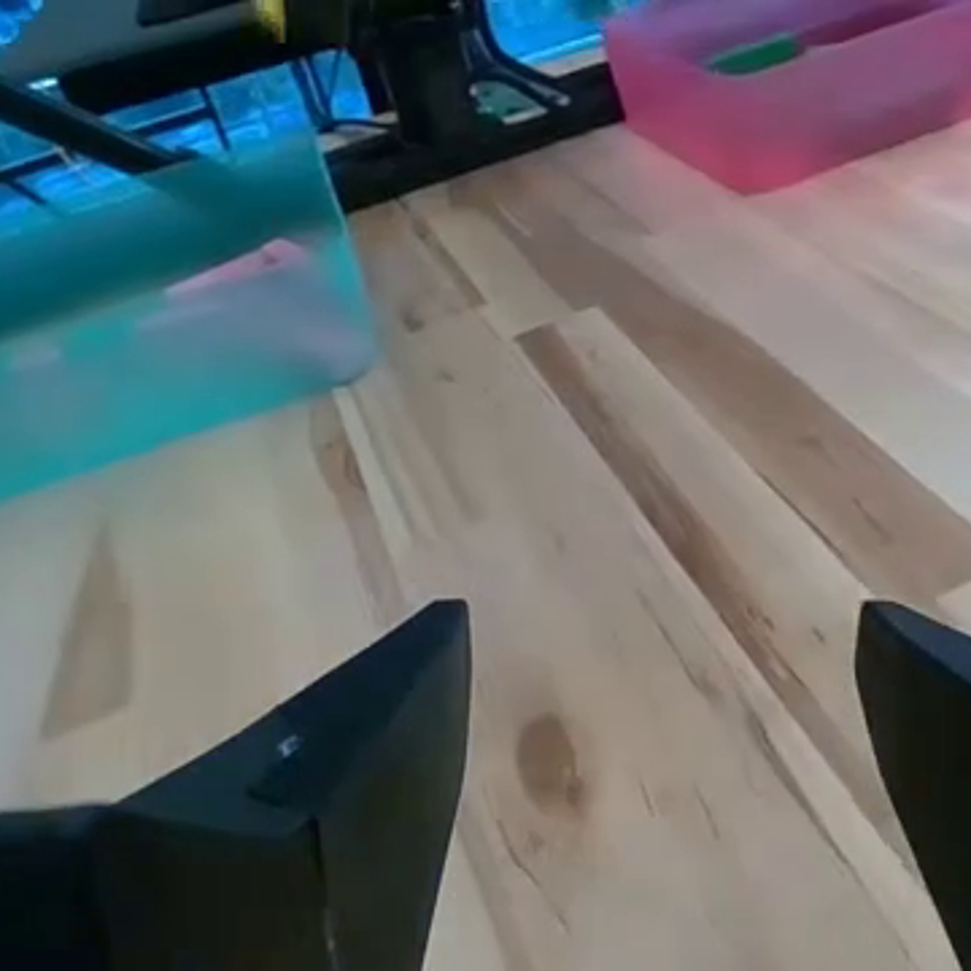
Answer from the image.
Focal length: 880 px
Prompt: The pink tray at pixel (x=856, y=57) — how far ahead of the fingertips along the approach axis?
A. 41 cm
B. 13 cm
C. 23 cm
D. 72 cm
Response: A

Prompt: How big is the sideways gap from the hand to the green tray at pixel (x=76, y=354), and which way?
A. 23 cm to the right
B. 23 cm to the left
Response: B

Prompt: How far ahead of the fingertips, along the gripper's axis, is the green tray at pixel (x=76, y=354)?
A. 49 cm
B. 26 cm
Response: B

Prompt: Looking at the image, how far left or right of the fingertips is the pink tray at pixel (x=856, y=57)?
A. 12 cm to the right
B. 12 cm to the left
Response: A

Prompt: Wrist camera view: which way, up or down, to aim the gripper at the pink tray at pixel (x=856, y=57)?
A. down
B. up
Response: B

